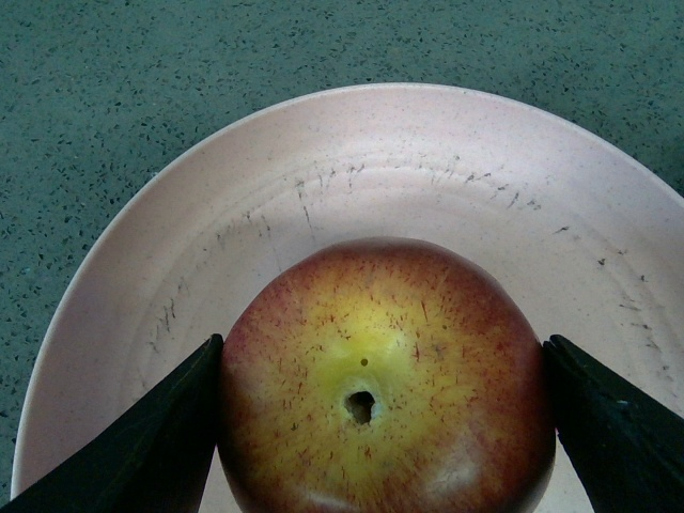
* **the spot at x=347, y=157 compared to the spot at x=610, y=40, nearer:** The spot at x=347, y=157.
* **the spot at x=87, y=364 observed depth:** 5.1 in.
* **the spot at x=137, y=352 distance to camera:** 5.6 in.
* **the spot at x=587, y=172 vs the spot at x=258, y=385 closest:** The spot at x=258, y=385.
* **d(the spot at x=476, y=237, the spot at x=347, y=157):** 2.3 in.
* **sensor-to-spot at x=476, y=237 distance:** 6.5 in.
* **the spot at x=137, y=352 / the spot at x=587, y=172 distance:** 6.8 in.
